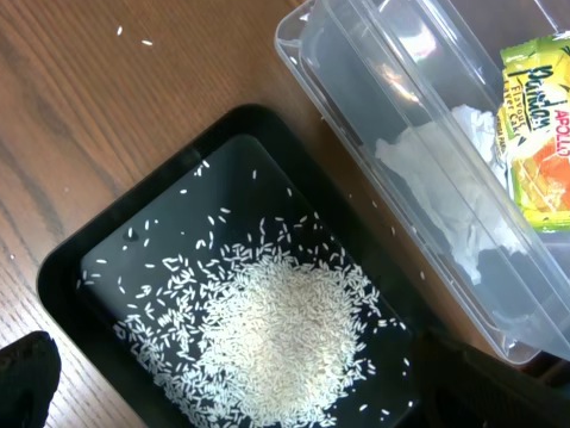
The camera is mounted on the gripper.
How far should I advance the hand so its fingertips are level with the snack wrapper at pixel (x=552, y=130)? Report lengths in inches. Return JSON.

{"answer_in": 7}

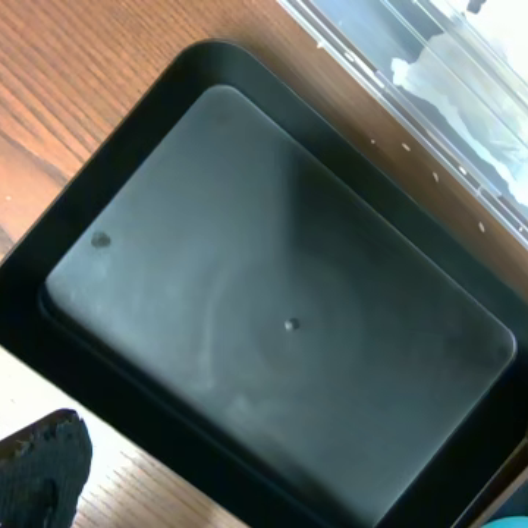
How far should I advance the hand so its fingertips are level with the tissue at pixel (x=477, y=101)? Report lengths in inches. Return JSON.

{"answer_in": 6}

